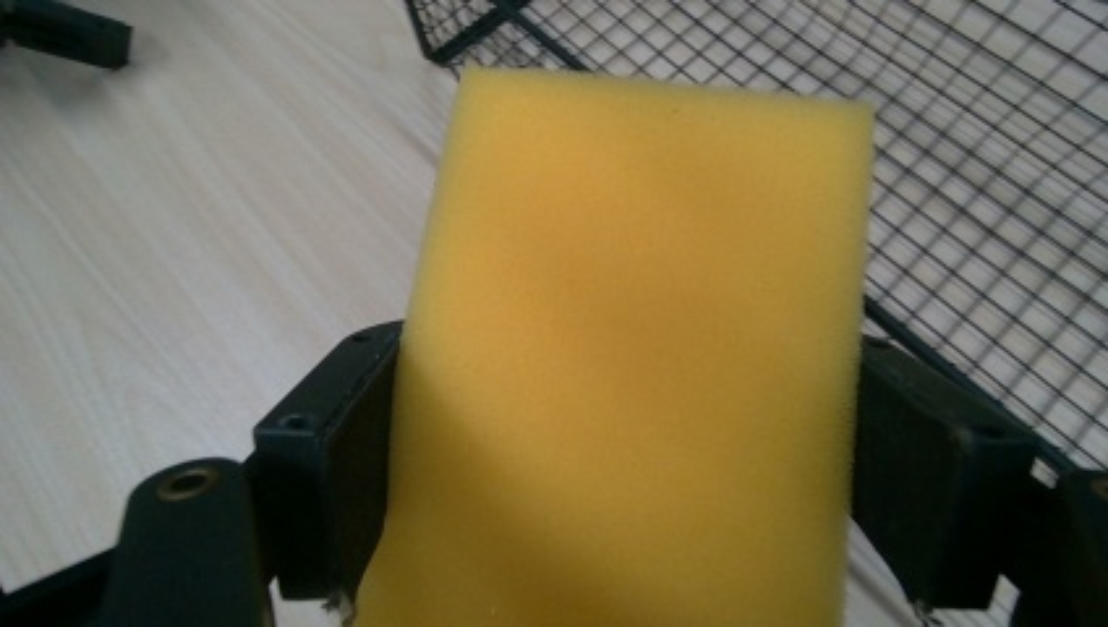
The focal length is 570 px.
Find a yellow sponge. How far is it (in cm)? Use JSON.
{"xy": [628, 372], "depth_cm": 8.2}
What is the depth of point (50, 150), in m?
0.27
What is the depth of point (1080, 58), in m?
0.24
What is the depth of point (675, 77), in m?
0.26
